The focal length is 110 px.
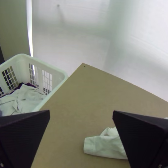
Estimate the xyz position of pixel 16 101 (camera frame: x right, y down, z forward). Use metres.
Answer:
(-0.354, 0.090, 0.480)

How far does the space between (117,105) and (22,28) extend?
0.763 metres

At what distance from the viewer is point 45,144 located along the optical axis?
25.7 centimetres

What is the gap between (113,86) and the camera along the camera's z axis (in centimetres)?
46.4

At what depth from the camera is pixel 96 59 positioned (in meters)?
0.556

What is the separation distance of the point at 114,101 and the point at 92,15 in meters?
0.386

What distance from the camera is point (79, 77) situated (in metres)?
0.475

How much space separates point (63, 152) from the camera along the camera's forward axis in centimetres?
24.9

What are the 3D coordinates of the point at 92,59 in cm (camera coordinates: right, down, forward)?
(4.5, -13.3, 56.7)

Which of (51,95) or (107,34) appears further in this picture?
(107,34)

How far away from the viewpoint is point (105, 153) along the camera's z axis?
24.0cm

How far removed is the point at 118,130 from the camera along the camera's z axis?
9.2 cm

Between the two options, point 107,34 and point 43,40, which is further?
point 43,40

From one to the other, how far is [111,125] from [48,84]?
1.353 ft

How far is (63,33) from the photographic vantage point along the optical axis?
0.527 m

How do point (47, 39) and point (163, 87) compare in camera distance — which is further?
point (47, 39)

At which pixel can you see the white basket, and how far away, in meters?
(21, 65), 0.596 meters

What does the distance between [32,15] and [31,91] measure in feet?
1.576
